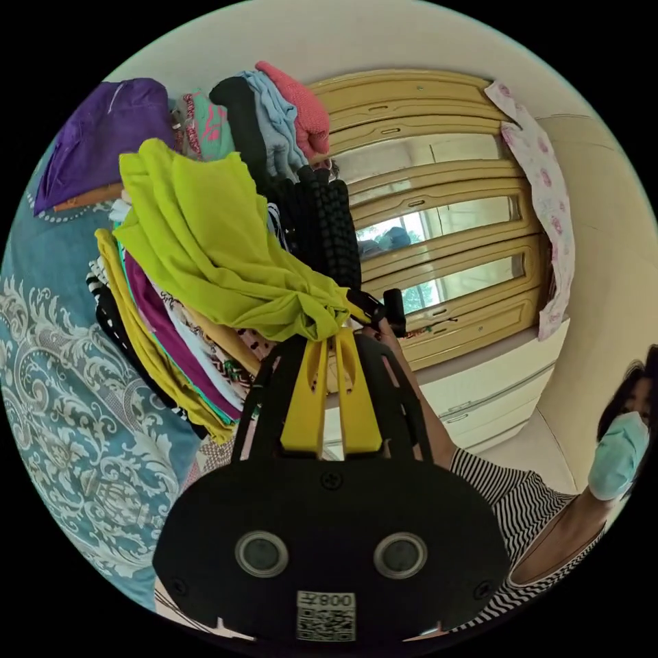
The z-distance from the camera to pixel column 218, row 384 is 28.8 cm.
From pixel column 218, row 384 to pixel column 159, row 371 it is 11.1 cm.
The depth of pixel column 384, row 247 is 110.1 cm.
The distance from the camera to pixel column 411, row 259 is 113.2 cm.
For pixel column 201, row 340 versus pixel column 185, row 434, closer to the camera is pixel column 201, row 340.
